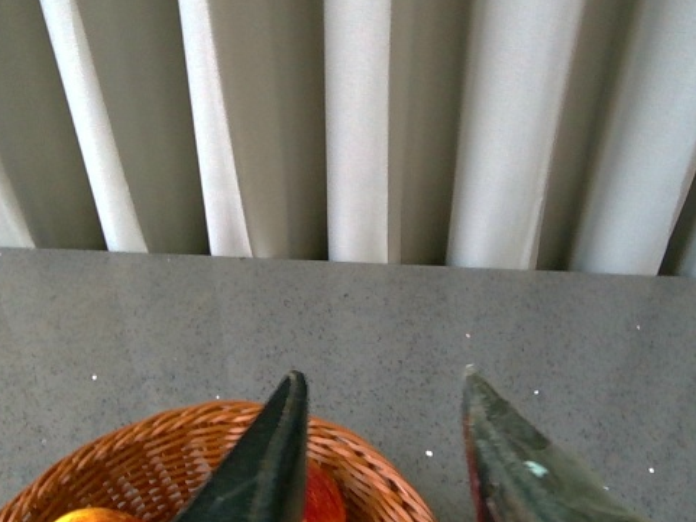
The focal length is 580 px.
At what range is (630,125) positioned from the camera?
0.538m

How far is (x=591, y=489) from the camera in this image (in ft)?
0.233

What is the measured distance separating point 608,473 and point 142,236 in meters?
0.485

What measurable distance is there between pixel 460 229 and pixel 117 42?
0.377 metres

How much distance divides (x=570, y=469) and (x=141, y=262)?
1.998 ft

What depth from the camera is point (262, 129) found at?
53.7cm

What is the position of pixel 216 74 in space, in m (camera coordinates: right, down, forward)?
(-0.110, -0.156, 0.481)

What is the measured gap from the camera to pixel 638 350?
0.507 meters

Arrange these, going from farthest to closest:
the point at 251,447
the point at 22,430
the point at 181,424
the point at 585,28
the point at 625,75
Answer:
the point at 625,75 > the point at 585,28 > the point at 22,430 > the point at 181,424 > the point at 251,447

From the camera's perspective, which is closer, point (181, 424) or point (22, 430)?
point (181, 424)

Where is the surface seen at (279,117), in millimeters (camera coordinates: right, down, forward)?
(-64, -135, 545)

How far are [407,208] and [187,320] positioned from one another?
0.825 feet

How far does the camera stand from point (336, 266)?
0.622 m

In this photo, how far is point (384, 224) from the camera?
594 millimetres

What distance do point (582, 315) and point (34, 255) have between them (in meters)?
0.586

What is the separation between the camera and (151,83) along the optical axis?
0.540 meters

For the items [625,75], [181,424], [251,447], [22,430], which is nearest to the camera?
[251,447]

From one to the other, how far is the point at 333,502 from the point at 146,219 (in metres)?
0.416

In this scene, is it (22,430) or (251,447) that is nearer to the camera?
(251,447)

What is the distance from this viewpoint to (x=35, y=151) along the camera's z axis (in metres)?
0.599

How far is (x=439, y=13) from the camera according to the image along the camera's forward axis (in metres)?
0.518

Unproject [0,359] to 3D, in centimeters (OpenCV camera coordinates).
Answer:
(-30.3, 8.6, 48.7)

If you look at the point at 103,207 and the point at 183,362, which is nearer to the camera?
the point at 183,362
